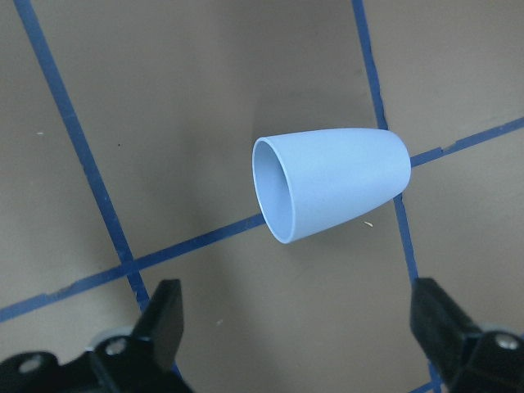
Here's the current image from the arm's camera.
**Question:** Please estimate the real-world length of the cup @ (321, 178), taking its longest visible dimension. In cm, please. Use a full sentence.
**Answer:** Lengthwise, the cup @ (321, 178) comes in at around 11.8 centimeters.

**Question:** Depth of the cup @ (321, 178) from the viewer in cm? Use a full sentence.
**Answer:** Seen from the camera, the cup @ (321, 178) lies at a depth of 25.0 centimeters.

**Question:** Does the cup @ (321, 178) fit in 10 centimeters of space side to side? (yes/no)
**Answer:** yes

